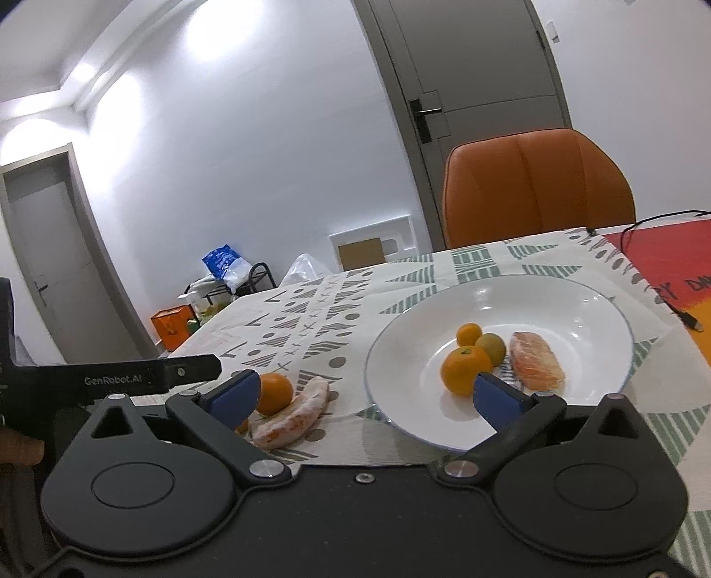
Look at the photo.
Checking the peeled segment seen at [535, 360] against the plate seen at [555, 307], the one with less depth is the peeled segment.
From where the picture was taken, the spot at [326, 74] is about 1.4 m away.
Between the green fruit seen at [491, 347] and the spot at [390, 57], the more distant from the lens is the spot at [390, 57].
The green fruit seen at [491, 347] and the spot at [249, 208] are 1.9 m apart.
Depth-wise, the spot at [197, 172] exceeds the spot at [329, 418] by 1.6 m.
